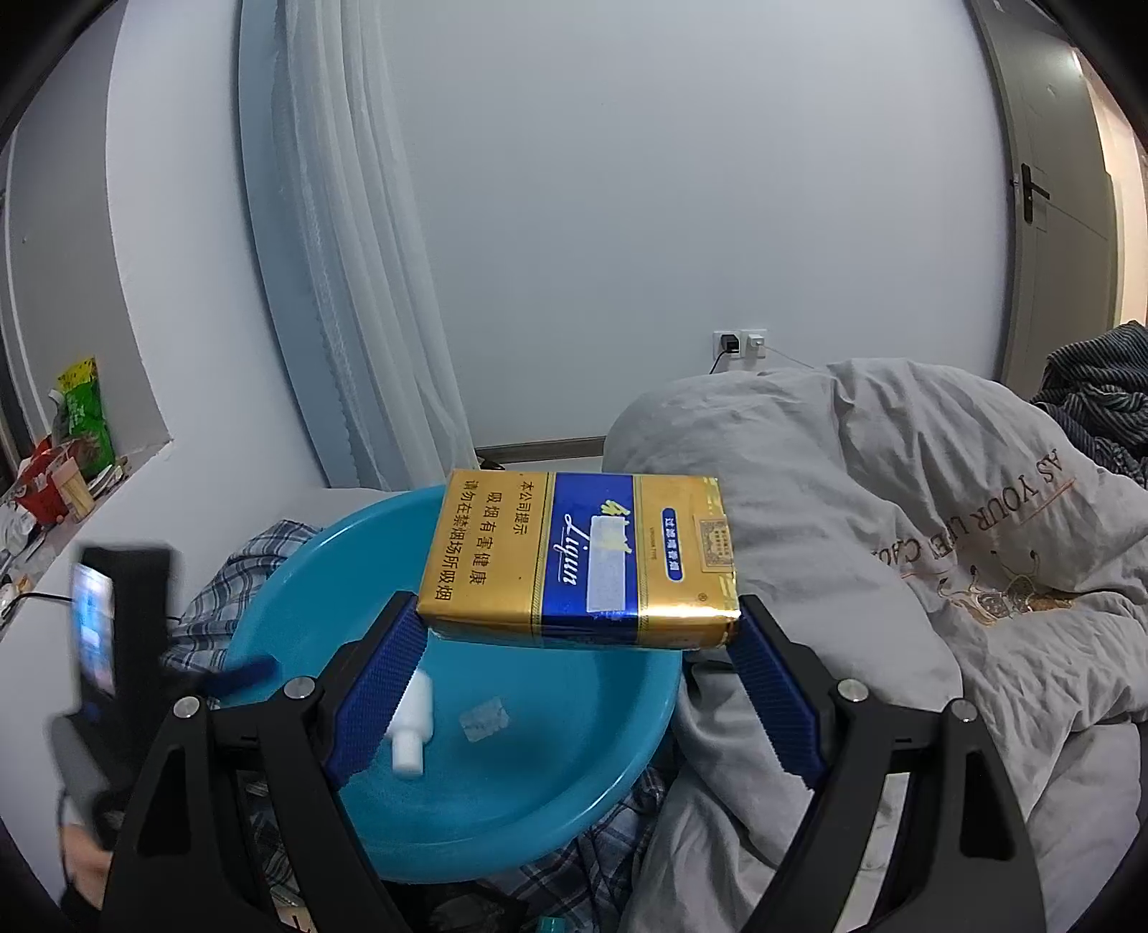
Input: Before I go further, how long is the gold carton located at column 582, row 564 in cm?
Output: 8
